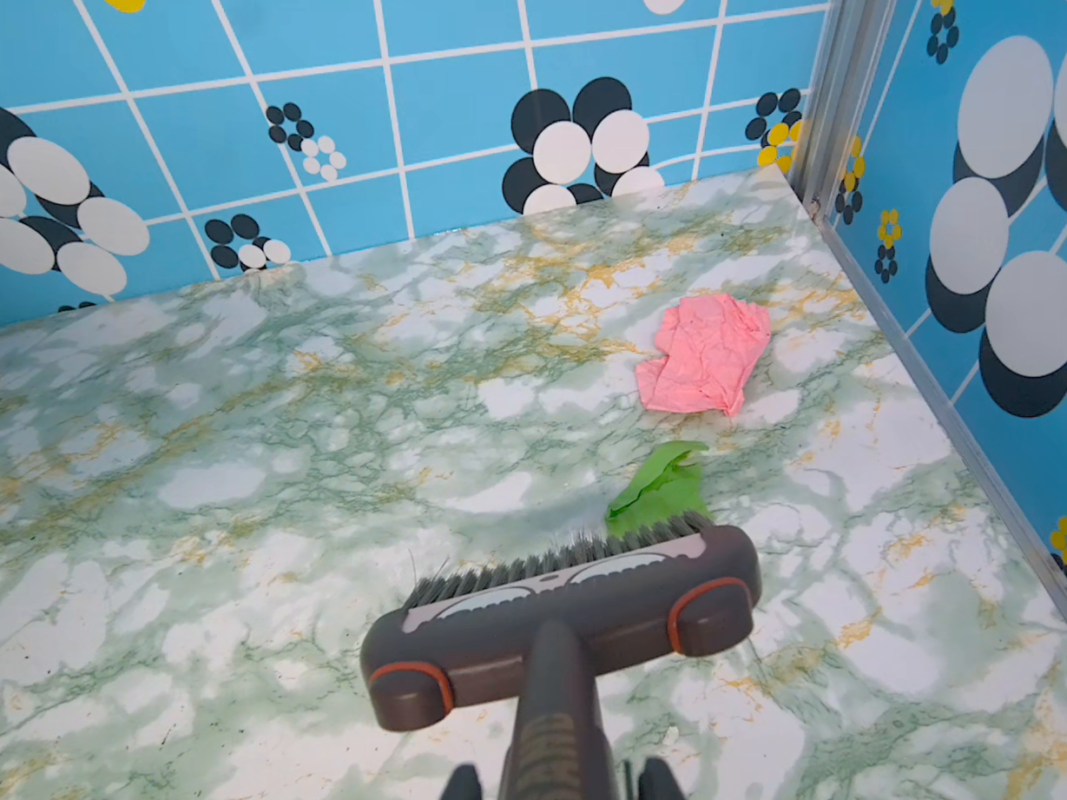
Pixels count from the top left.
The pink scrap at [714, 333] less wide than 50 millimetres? No
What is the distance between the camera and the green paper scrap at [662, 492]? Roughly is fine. The green paper scrap at [662, 492] sits 393 millimetres from the camera.
